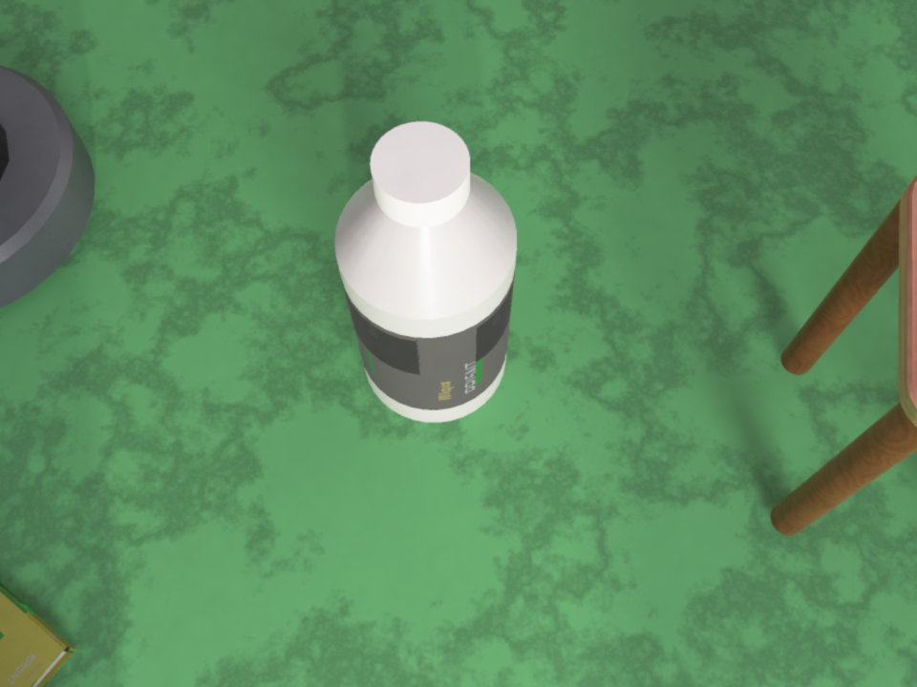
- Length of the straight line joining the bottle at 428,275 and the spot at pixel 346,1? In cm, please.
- 26.3 centimetres
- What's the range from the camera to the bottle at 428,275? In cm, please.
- 29.1 centimetres
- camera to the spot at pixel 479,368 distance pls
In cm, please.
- 35.4 centimetres
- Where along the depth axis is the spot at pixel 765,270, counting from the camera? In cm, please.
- 42.0 centimetres
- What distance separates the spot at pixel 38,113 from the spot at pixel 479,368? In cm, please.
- 24.0 centimetres
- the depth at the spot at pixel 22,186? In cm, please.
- 40.1 centimetres
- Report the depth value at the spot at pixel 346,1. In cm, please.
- 49.2 centimetres
